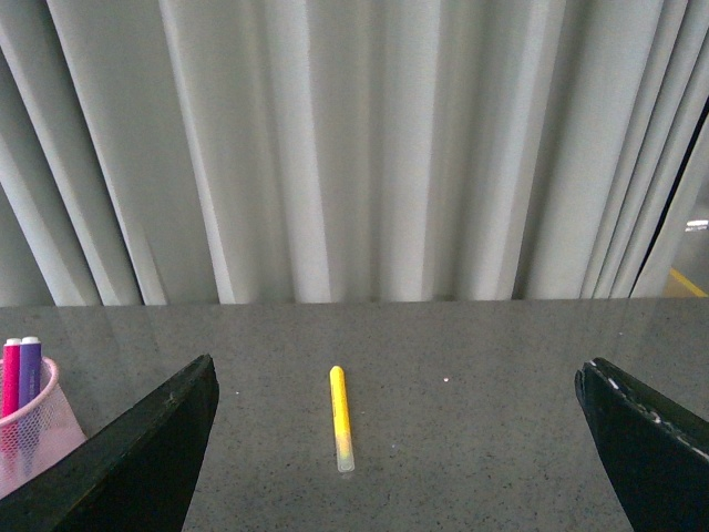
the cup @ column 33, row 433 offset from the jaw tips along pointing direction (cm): 16.8
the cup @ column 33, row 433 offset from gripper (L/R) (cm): left 27.3
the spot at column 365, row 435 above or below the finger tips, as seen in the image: below
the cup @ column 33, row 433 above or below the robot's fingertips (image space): below
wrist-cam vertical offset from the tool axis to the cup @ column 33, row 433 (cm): down 22.7
